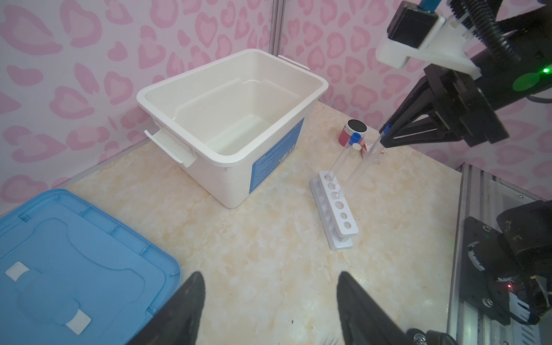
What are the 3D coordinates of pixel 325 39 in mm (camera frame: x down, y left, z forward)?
(-417, -191, 649)

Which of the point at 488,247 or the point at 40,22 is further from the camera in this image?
the point at 488,247

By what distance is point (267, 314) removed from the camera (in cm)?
30.6

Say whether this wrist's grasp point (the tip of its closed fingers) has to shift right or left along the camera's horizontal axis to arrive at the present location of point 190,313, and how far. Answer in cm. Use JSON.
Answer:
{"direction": "left", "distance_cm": 3.1}

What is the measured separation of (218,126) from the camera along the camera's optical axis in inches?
20.34

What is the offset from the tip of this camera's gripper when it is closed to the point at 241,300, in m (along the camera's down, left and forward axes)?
(0.144, 0.044, 0.220)

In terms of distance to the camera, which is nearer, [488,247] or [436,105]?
[436,105]

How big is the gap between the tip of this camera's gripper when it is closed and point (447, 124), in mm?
244

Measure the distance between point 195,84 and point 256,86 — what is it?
186 mm

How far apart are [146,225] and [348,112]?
0.718m

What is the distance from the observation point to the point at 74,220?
356mm

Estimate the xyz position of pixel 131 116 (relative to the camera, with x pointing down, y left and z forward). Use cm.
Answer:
(-12.8, 33.8, 47.6)

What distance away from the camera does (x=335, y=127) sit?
622 millimetres

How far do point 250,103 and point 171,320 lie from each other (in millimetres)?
563

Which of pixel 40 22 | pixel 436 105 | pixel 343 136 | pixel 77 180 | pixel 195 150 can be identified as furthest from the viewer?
pixel 343 136

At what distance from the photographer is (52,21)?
1.024 ft

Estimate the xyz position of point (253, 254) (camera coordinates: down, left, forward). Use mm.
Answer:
(144, 28, 359)

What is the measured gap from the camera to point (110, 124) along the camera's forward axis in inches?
17.62

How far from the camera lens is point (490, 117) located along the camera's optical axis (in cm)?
17.6

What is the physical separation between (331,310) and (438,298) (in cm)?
20.2

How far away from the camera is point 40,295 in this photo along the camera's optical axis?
0.286m

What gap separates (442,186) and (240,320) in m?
0.578

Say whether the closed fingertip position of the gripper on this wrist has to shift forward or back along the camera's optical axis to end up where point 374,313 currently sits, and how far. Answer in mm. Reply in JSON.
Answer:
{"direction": "back", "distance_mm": 28}

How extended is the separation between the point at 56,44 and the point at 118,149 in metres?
0.220

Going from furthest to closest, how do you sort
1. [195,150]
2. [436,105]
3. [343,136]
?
[343,136] > [195,150] > [436,105]

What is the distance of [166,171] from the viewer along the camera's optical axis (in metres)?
0.452
